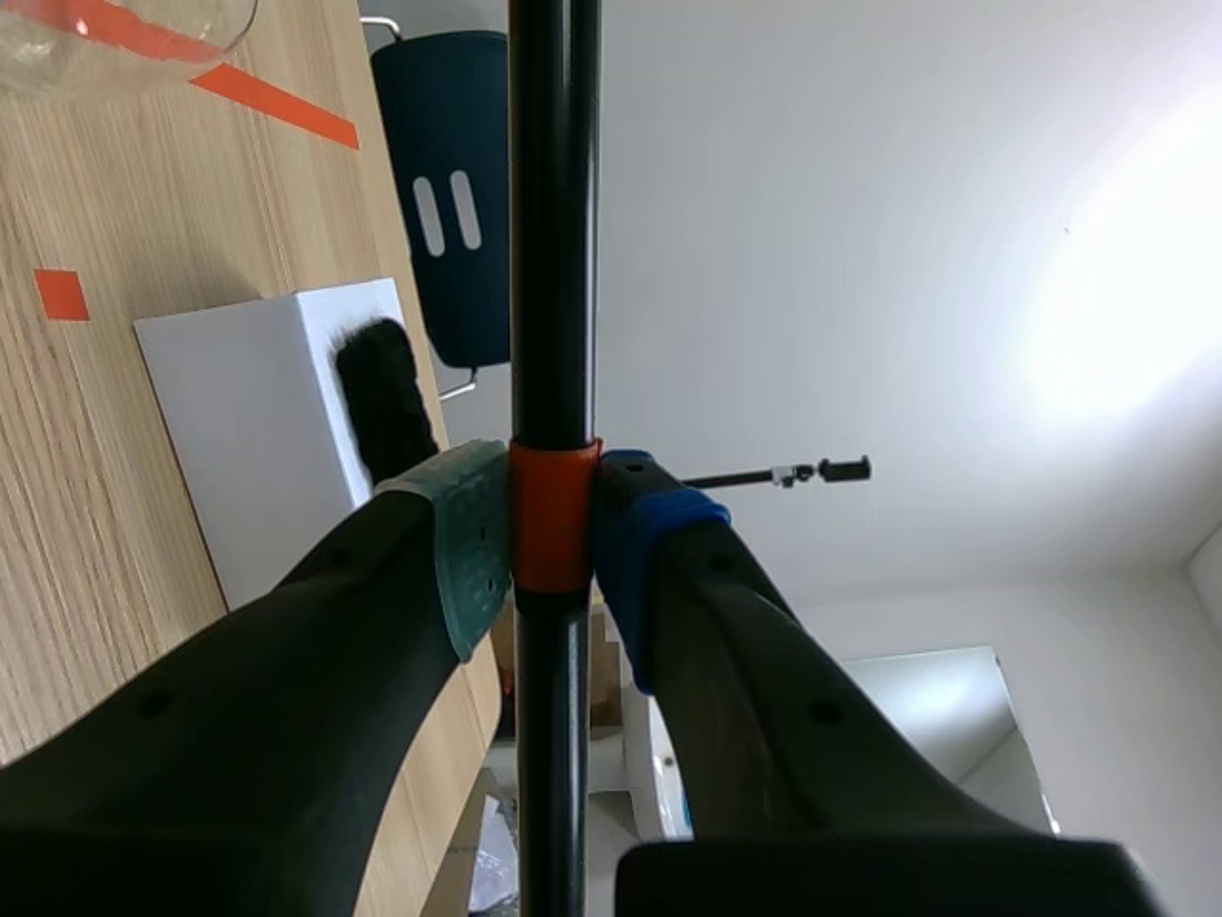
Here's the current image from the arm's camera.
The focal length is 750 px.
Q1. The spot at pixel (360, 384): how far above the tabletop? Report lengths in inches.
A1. Its height is 3.3 in.

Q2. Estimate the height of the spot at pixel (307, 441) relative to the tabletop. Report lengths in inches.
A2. It's 2.6 in up.

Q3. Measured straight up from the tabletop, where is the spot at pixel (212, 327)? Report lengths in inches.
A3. Its height is 1.5 in.

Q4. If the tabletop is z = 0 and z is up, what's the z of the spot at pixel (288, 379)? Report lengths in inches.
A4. Its height is 2.5 in.

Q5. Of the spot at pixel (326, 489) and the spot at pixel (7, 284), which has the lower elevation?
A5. The spot at pixel (7, 284) is lower.

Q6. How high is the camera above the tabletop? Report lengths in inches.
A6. The camera is at 9.1 in.

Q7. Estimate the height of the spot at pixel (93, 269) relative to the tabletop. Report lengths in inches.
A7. It's 0.0 in up.

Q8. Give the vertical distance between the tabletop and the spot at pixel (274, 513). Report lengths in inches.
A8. It's 1.6 in up.

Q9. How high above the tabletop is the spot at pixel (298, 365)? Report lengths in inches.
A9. Its height is 2.8 in.

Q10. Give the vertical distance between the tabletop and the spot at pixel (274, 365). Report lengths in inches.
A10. It's 2.4 in up.

